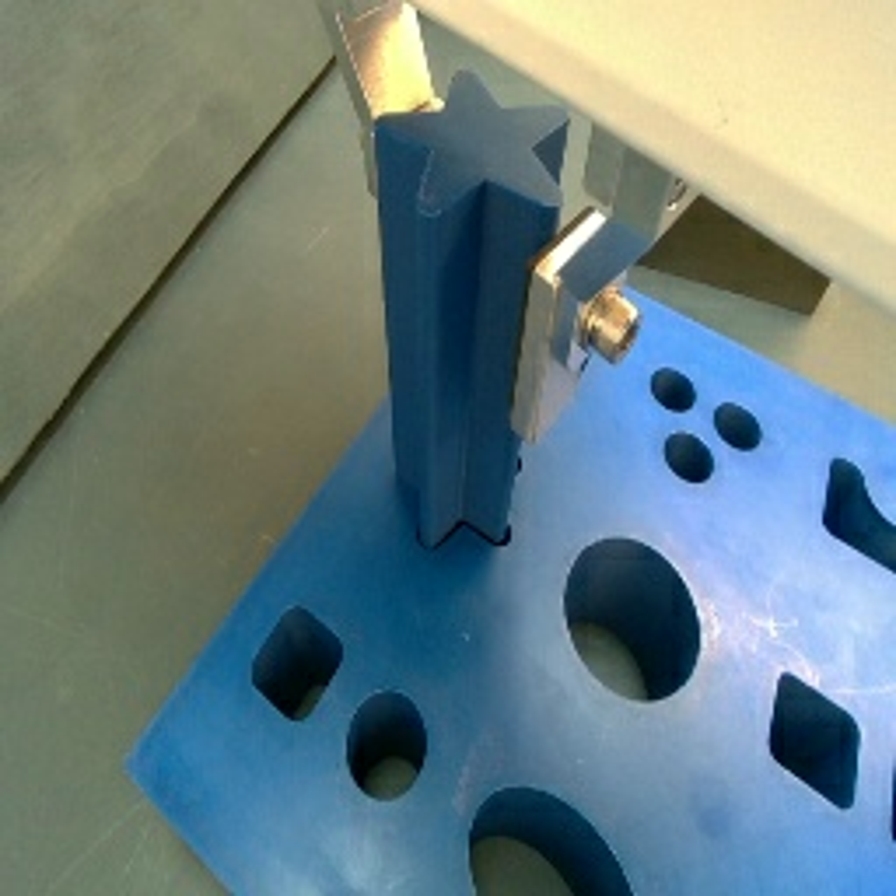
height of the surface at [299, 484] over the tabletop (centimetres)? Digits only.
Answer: 0.0
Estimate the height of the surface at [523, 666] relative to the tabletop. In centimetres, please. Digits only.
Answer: 5.0
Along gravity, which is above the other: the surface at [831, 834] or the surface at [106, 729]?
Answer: surface at [831, 834]
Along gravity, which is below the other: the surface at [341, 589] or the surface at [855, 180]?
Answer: surface at [341, 589]
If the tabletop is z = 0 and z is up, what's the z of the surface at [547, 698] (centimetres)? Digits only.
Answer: 5.0
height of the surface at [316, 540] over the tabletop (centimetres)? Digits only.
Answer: 4.9
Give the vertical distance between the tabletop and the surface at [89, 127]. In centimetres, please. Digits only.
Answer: 5.6
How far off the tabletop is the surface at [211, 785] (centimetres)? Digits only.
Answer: 5.0
